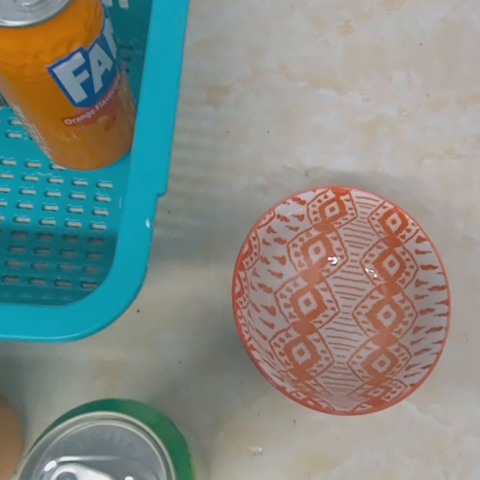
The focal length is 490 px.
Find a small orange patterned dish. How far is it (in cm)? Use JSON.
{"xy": [341, 290], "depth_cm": 30.0}
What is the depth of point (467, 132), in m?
0.355
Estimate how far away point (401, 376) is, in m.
0.260
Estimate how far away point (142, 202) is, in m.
0.203
